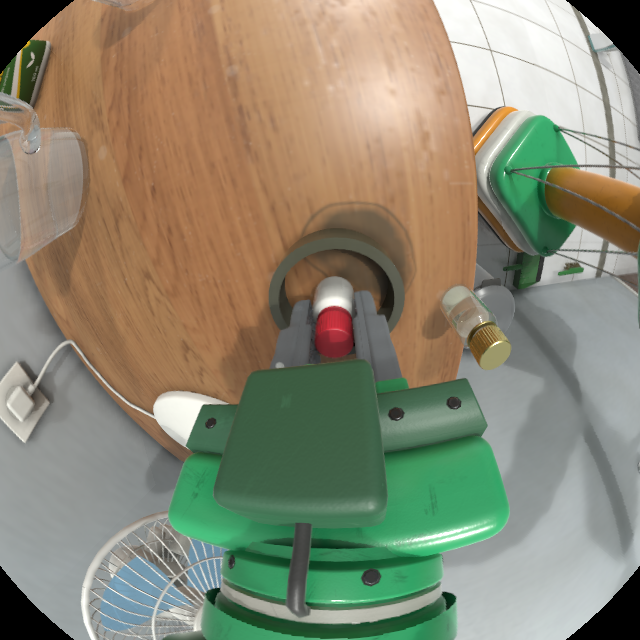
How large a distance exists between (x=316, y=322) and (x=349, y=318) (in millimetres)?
23

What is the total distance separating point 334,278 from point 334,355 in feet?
0.184

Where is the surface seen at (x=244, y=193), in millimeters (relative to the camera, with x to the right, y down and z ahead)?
(-50, -84, 141)

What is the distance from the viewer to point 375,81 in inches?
3.69

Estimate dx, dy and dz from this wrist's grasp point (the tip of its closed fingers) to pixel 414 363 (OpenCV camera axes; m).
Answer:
(0.081, 0.046, 0.062)

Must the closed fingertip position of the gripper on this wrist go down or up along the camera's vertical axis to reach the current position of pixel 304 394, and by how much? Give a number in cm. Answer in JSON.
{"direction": "down", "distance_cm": 2.0}

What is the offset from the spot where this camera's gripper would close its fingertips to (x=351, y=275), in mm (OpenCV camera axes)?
(12, -28, 14)

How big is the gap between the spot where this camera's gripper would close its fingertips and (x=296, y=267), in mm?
45

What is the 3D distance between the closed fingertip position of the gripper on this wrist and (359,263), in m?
0.040

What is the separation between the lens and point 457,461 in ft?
0.151

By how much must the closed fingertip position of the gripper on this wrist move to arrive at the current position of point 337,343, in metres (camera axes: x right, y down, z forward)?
(-0.001, 0.016, -0.032)

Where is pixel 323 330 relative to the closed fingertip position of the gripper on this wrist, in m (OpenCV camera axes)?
(-0.008, 0.009, -0.035)

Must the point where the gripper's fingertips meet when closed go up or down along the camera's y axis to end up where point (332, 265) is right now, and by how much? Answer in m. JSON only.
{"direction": "up", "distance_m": 0.034}

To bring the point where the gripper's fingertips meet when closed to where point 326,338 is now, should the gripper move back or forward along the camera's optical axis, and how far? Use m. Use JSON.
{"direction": "back", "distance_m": 0.033}

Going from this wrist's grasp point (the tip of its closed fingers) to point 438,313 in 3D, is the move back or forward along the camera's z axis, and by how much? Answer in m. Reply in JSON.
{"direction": "forward", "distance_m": 0.029}

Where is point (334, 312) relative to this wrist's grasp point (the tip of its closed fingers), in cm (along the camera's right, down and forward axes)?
(-0.2, 0.0, -2.5)

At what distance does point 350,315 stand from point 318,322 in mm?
20

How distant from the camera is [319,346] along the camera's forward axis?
0.128 m

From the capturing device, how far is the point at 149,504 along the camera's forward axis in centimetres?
31.3

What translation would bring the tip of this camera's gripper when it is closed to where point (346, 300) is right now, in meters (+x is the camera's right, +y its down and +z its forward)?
(0.005, -0.007, -0.016)
